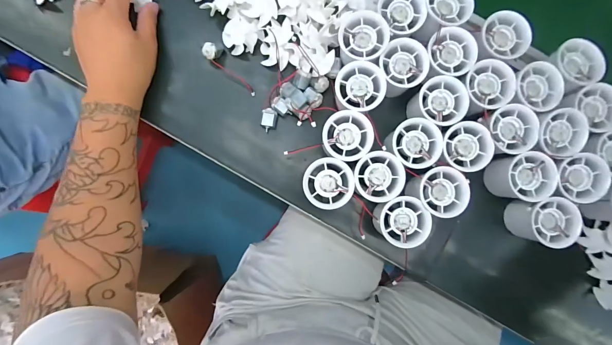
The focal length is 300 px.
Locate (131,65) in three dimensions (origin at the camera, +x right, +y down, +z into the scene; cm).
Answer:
(-20.1, -12.3, 35.1)

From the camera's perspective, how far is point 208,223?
1074 mm

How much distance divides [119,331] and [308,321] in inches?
9.58

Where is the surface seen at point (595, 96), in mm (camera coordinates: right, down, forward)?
(337, -89, 353)

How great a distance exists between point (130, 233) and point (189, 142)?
0.13 metres

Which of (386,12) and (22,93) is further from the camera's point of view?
(22,93)

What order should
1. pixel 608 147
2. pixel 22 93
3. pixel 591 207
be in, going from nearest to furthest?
pixel 608 147 → pixel 591 207 → pixel 22 93

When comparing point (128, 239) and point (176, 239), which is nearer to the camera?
point (128, 239)

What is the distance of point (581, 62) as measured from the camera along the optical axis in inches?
14.13

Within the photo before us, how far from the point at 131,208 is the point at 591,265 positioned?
0.57 m

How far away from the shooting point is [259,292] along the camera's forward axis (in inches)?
19.29

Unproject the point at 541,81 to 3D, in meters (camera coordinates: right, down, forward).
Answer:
(0.277, -0.107, 0.357)

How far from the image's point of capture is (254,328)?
44.0 cm

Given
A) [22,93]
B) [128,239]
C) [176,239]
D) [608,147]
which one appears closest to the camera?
[128,239]

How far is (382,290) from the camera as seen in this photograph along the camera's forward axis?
56.2 centimetres

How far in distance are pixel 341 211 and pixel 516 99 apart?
0.791 feet

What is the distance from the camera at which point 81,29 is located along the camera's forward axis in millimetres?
331

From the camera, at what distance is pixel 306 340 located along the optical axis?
38.2 cm

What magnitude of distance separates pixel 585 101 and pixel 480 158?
0.15 m

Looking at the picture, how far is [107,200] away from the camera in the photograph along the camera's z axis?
31.6 centimetres

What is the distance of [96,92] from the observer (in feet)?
1.11

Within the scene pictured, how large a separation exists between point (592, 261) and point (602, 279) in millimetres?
24

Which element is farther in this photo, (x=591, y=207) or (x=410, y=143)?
(x=591, y=207)
